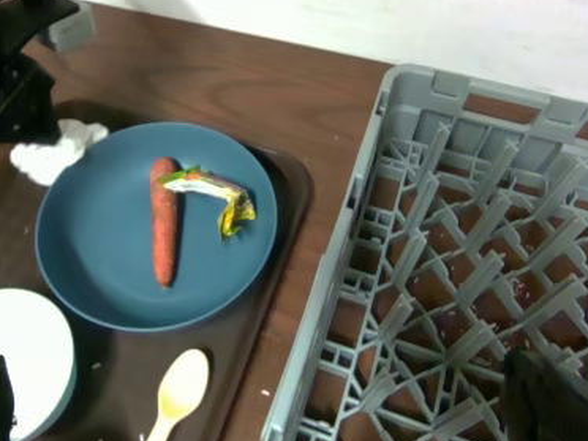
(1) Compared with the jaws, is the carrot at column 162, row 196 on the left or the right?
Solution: left
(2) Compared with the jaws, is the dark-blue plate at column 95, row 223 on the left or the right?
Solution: left
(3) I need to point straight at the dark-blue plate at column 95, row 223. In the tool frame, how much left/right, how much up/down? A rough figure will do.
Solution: left 14 centimeters; down 13 centimeters
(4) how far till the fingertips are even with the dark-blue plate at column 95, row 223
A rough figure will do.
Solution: 35 centimeters
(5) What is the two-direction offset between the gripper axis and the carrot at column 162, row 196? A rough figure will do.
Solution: left 8 centimeters; down 11 centimeters
